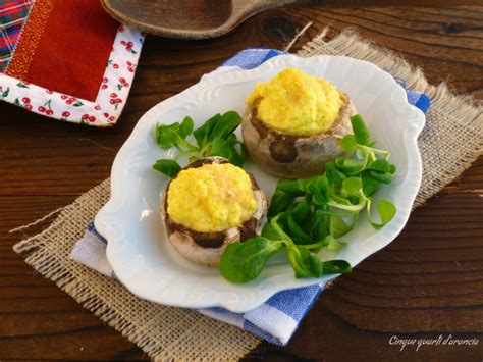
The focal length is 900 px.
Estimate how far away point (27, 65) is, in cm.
70.0
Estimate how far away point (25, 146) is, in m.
0.671
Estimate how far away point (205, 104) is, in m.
0.642
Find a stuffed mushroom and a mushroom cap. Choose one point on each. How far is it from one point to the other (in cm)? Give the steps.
Stuffed mushroom: pixel (296, 123), depth ≈ 58.4 cm
Mushroom cap: pixel (294, 146), depth ≈ 58.3 cm
Offset in the image plane ≈ 1.5 cm
Depth offset = 58.4 - 58.3 = 0.1 cm
Straight-line distance = √(offset in the image plane² + depth offset²) = √(1.5² + 0.1²) = 1.5 cm
